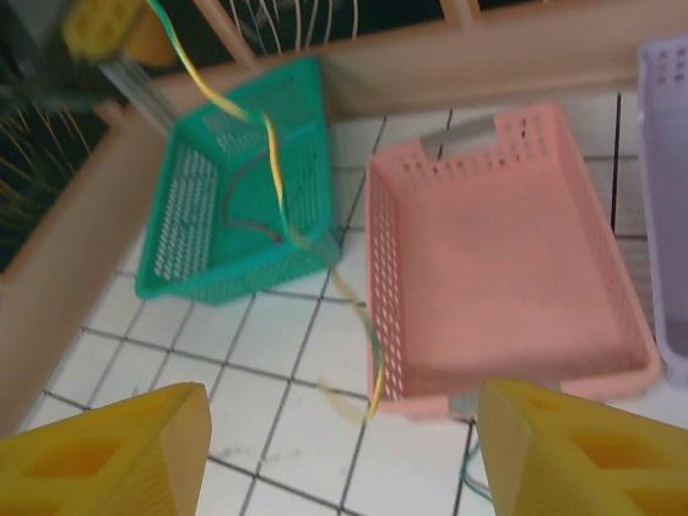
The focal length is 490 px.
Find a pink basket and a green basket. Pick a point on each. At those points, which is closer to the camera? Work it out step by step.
Pink basket: pixel (499, 280), depth ≈ 48.8 cm
Green basket: pixel (202, 258), depth ≈ 68.1 cm
Comparison: 48.8 < 68.1
Answer: pink basket
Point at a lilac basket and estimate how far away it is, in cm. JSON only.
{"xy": [682, 69], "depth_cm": 47.9}
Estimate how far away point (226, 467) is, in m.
0.505
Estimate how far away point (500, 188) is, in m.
0.550
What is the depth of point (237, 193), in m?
0.764
